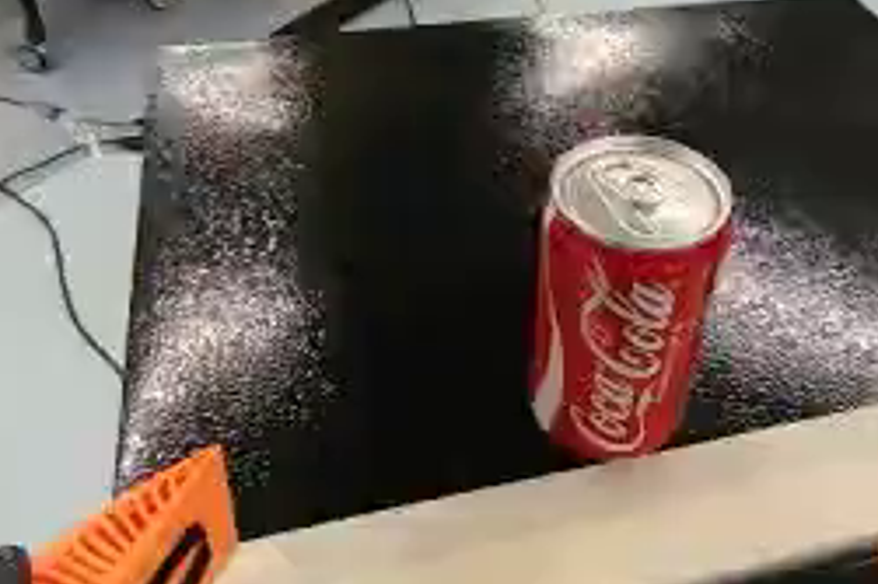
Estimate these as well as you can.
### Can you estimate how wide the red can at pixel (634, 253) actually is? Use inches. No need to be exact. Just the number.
2

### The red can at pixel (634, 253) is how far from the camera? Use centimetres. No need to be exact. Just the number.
24

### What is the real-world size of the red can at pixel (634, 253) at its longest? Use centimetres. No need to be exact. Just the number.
11

